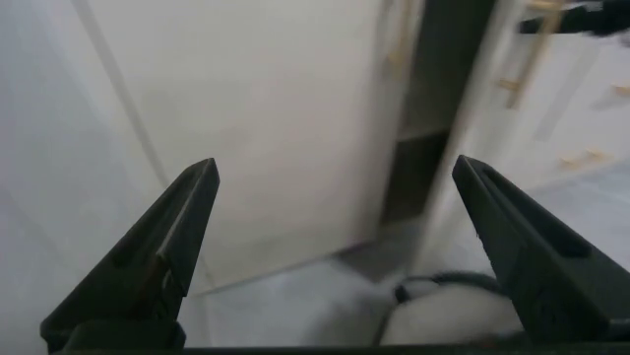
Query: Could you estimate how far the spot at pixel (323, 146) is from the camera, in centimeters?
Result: That's 56.1 centimeters.
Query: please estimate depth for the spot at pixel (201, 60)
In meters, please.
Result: It's roughly 0.394 meters from the lens.
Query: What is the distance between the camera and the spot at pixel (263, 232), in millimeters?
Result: Close to 669 millimeters.
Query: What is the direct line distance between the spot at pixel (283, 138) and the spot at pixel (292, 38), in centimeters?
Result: Roughly 16.0 centimeters.
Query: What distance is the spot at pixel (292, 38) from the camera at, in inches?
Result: Estimated at 16.1 inches.
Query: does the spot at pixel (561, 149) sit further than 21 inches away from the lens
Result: Yes.
